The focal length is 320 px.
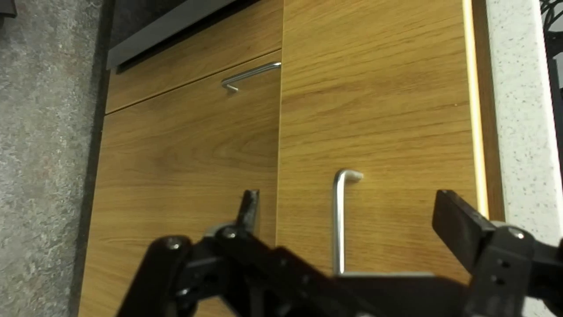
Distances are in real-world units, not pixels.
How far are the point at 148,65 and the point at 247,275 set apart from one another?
0.584 metres

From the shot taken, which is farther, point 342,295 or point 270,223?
point 270,223

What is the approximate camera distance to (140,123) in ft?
1.893

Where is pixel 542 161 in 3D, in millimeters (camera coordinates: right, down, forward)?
(171, 2, 213)

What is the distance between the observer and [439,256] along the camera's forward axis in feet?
0.622

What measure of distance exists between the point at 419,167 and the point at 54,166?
76.4cm

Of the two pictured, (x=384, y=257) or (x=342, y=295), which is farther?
(x=384, y=257)

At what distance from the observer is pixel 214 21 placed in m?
0.480

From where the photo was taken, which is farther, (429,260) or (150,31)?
(150,31)

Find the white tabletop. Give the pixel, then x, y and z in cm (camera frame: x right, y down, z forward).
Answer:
[519,110], at (16.6, -3.4, 22.6)

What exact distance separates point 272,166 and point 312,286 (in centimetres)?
28.2

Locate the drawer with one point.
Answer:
[396,110]

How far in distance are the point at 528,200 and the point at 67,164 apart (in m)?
0.818

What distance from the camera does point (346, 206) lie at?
230 millimetres

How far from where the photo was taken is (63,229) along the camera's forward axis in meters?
0.701

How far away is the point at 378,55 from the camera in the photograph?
233 millimetres

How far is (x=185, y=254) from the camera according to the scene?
0.103 meters

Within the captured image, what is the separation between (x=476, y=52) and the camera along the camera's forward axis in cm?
24.3

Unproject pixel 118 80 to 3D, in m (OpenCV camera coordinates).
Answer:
(-0.334, -0.160, 0.659)
